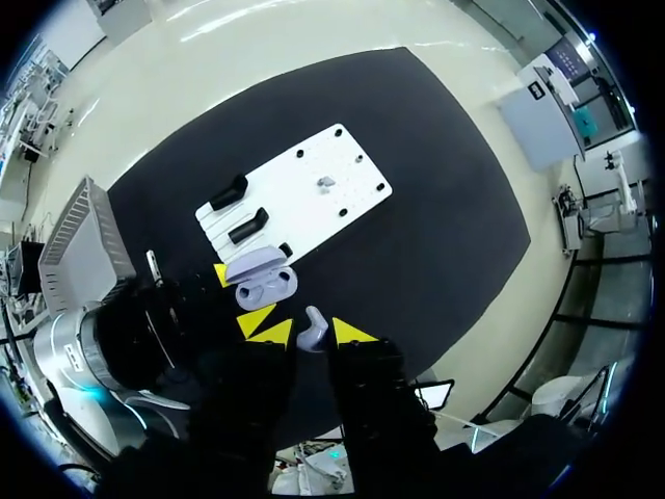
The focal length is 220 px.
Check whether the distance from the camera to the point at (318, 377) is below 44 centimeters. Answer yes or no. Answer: Yes
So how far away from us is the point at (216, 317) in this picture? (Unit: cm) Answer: ~15.7 centimeters
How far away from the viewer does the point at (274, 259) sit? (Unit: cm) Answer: ~15.4 centimeters
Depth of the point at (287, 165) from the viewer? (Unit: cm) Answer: ~34.0 centimeters
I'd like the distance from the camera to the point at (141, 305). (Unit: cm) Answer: ~13.5 centimeters
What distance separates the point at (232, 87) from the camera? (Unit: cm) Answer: ~34.8 centimeters
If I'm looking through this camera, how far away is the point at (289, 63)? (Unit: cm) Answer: ~36.8 centimeters
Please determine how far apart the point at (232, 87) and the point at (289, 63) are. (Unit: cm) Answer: ~13.9 centimeters
